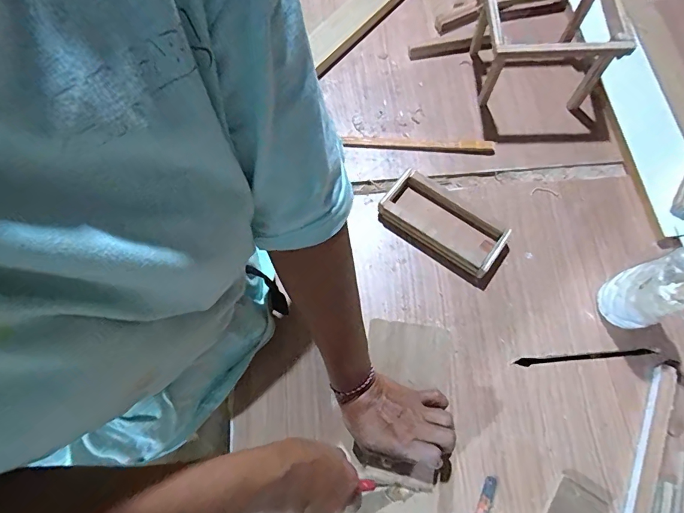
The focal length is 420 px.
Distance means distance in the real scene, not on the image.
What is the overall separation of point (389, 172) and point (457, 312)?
21.8 cm

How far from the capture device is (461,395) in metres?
0.48

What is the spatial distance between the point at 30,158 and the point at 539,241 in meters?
0.54

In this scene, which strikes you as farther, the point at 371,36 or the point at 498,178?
the point at 371,36

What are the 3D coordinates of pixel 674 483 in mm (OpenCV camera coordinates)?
(360, 246, 426)

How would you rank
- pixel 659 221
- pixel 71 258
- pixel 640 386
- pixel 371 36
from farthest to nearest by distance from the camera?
pixel 371 36 > pixel 659 221 > pixel 640 386 > pixel 71 258

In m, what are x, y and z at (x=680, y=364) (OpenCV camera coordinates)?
(0.404, 0.129, 0.474)

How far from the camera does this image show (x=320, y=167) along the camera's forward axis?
0.27m

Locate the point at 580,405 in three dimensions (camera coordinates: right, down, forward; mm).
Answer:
(276, 172, 463)

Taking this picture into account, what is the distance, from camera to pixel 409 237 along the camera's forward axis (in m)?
0.55

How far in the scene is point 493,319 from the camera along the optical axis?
0.51m

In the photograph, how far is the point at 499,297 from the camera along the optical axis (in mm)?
520

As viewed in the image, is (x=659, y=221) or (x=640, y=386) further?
(x=659, y=221)

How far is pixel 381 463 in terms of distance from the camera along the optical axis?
429mm

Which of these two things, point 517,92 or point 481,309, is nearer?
point 481,309

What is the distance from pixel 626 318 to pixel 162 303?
0.49 meters

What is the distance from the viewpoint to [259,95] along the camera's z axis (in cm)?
21.7

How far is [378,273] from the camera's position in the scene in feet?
1.75

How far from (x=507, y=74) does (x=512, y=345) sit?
0.45 meters

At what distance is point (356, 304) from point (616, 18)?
1.615ft

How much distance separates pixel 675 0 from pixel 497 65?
34.8 cm

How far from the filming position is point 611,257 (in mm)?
521

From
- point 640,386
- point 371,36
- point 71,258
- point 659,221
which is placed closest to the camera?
point 71,258
